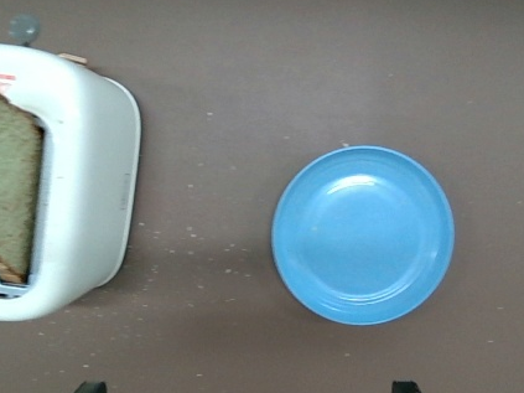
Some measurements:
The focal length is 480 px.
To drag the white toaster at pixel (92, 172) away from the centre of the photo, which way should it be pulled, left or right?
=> left
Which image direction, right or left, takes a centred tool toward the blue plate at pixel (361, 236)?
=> right
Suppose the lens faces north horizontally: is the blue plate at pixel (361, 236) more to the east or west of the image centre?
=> east
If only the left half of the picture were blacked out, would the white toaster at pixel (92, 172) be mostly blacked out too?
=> yes
